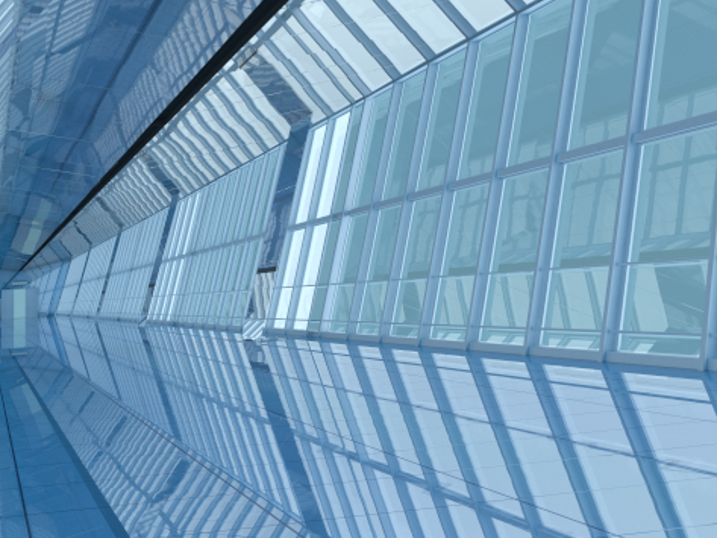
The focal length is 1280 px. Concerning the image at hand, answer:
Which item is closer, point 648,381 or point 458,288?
point 648,381

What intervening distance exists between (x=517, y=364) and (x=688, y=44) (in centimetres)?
2824

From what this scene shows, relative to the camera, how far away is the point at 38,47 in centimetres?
1569

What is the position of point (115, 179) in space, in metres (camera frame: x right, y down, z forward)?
(-5.69, -2.02, 30.77)

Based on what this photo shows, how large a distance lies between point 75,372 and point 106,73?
435cm

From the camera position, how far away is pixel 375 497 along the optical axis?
634 cm

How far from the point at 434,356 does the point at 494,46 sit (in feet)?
79.1

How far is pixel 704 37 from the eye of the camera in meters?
40.6

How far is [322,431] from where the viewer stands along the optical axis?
9246 millimetres

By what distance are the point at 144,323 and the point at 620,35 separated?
18.1 meters

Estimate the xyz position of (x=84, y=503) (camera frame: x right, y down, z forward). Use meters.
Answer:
(-1.32, 1.07, 6.69)

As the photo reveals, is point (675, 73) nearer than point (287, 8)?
No

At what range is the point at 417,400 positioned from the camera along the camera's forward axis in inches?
435

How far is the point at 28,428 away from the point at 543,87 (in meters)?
29.3

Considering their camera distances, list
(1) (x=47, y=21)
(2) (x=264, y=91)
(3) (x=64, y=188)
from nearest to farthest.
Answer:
(1) (x=47, y=21)
(2) (x=264, y=91)
(3) (x=64, y=188)

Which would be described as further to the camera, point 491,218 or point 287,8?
point 491,218

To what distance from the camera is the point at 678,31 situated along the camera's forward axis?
4033cm

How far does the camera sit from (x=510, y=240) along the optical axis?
35.9m

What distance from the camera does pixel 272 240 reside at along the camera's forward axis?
2717 cm

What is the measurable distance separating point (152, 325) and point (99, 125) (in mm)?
23221

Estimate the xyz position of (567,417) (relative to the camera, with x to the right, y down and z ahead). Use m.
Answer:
(1.35, 0.90, 9.14)

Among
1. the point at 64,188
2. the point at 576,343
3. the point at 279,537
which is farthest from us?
the point at 576,343

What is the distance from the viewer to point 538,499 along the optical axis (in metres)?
6.03
